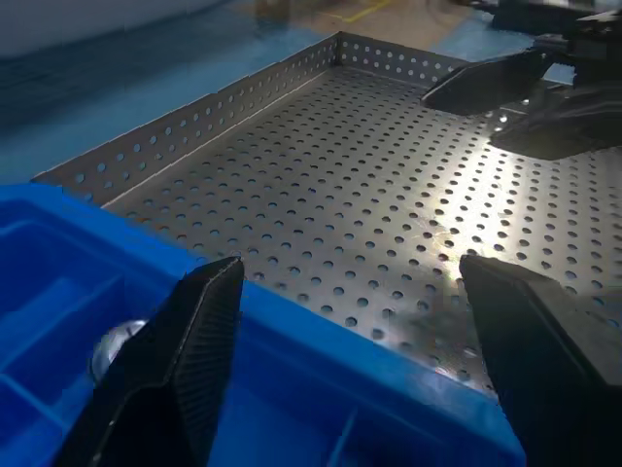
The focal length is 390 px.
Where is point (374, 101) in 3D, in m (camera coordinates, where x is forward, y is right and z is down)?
(0.427, 0.069, -0.151)

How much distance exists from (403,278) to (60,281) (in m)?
0.189

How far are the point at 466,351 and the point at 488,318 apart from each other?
12.1 cm

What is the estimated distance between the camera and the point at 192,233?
0.837ft

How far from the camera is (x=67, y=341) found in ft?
0.496

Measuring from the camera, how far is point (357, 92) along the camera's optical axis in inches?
17.43

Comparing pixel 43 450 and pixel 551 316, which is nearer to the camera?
pixel 551 316

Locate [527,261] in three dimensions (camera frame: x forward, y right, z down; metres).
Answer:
(0.251, 0.141, 0.016)

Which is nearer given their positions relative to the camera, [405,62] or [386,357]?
[386,357]

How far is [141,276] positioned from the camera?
6.23 inches

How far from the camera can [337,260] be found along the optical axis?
242 millimetres

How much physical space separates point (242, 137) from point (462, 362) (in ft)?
0.864

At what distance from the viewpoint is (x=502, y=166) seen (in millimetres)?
338

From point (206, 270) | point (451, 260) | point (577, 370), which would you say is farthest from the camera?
point (451, 260)

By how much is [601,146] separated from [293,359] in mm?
164

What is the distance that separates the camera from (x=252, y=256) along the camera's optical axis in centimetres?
24.3

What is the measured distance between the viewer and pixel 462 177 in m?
0.321

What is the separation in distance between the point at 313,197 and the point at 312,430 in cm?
17.3

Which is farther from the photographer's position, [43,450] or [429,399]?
[43,450]

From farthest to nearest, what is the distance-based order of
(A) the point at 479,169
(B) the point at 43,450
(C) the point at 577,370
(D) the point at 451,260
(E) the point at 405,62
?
(E) the point at 405,62 > (A) the point at 479,169 > (D) the point at 451,260 > (B) the point at 43,450 > (C) the point at 577,370

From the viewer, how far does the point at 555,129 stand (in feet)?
0.548

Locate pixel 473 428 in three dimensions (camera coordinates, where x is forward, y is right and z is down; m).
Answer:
(0.109, 0.046, 0.055)

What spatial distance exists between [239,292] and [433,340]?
13.5 centimetres
